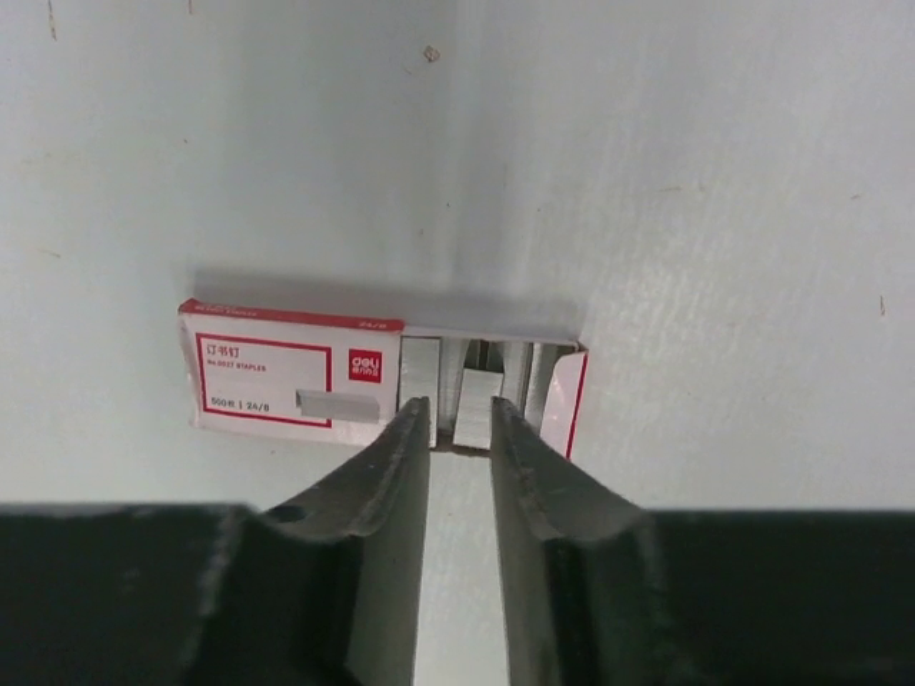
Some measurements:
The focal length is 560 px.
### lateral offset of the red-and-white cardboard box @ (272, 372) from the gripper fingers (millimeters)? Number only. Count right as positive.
-55

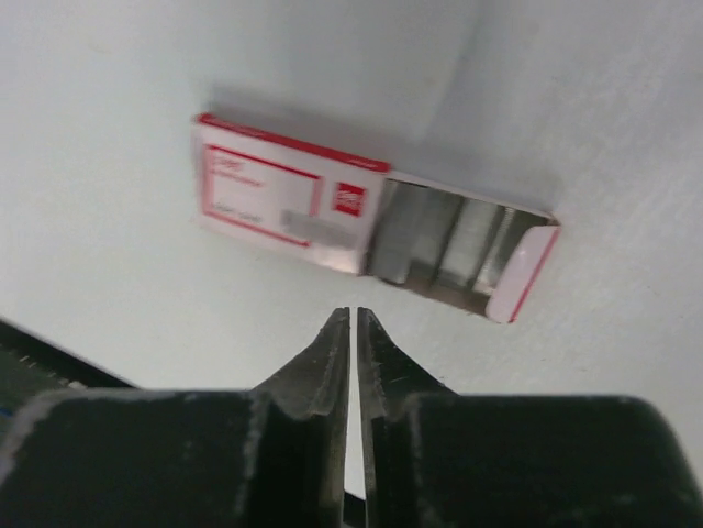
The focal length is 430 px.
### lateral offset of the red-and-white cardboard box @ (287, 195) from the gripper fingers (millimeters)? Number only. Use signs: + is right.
-21

